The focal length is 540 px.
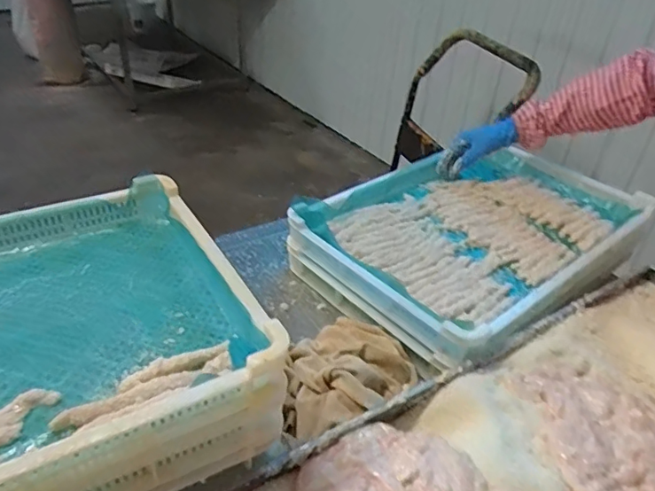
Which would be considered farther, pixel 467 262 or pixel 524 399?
pixel 467 262

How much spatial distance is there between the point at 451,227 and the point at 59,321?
2.260ft

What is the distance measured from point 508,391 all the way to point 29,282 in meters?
0.60

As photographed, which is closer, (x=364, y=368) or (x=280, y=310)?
(x=364, y=368)

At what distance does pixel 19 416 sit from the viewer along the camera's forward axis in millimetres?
473

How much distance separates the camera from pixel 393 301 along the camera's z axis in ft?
2.72

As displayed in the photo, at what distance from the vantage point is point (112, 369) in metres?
0.53

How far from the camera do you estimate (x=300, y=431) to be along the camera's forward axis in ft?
2.23

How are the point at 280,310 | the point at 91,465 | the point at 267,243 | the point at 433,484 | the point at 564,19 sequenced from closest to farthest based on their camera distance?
the point at 91,465, the point at 433,484, the point at 280,310, the point at 267,243, the point at 564,19

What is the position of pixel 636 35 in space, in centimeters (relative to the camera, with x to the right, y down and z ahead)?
(106.8, -72.9, 193.4)

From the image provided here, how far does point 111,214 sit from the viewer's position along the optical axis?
2.415 ft

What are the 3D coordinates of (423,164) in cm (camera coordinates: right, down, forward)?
(20.0, -17.0, 114.9)

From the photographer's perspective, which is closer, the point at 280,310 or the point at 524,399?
the point at 524,399

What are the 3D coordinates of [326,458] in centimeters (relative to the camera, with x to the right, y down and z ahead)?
(-0.1, 23.8, 60.5)

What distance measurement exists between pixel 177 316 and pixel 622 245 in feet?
2.56

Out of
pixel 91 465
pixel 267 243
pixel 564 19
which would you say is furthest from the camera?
pixel 564 19

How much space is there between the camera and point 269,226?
109.7 centimetres

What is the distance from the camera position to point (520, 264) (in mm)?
927

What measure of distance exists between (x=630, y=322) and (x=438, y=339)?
30.9cm

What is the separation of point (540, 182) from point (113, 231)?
33.91 inches

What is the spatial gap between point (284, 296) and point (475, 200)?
0.43 metres

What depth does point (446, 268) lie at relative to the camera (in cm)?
90.4

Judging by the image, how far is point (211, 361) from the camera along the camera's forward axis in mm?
540
